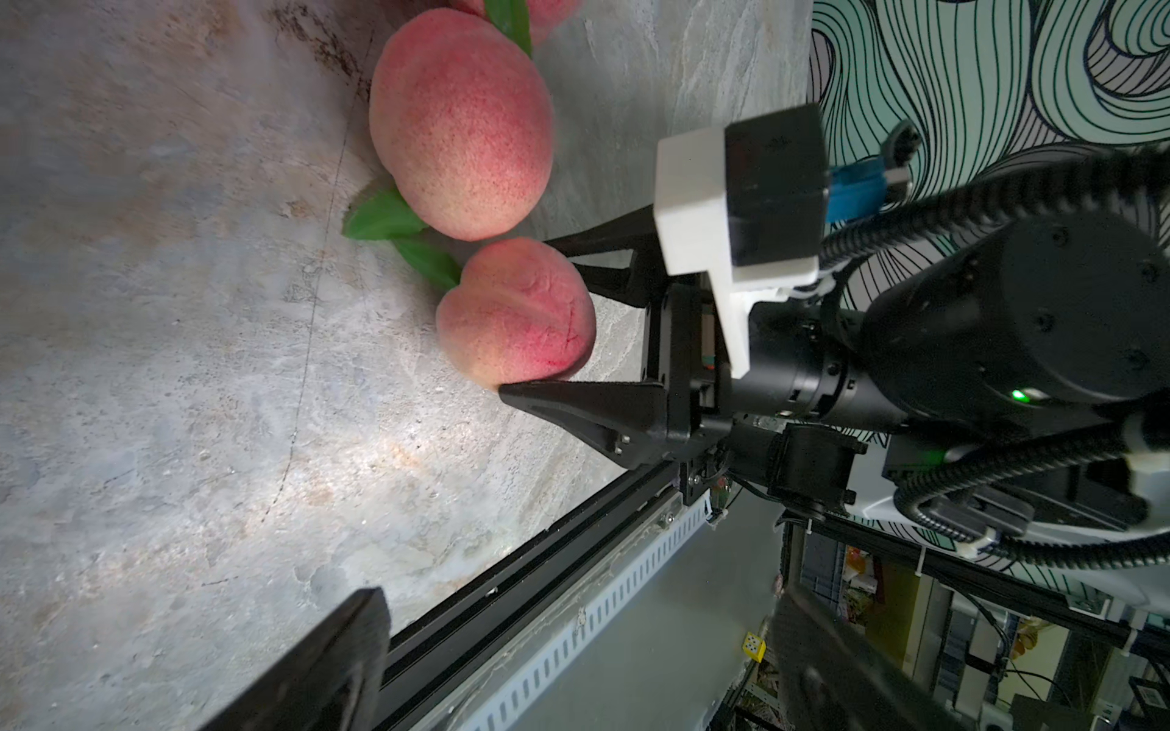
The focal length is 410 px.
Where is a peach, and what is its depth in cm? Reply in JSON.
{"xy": [518, 321], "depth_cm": 18.7}
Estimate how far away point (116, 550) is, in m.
0.154
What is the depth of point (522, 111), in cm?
16.6
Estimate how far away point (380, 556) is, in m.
0.225
